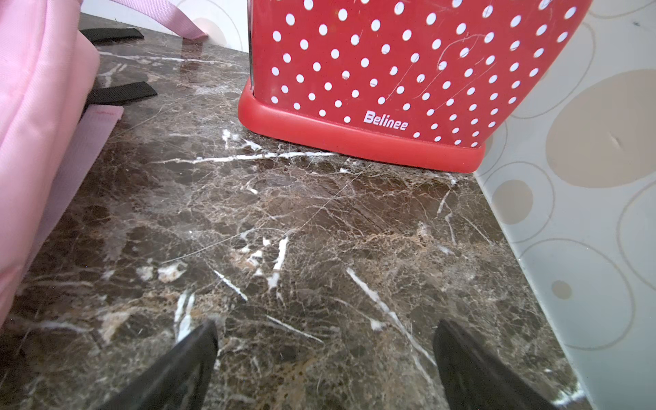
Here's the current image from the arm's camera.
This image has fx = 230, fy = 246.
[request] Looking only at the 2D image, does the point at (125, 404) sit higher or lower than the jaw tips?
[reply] Lower
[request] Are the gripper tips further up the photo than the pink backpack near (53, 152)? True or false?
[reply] False
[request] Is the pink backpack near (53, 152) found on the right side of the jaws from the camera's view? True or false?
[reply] False
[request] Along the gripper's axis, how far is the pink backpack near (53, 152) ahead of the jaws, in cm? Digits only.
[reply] 6.2
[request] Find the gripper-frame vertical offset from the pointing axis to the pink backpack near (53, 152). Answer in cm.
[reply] up: 5.5
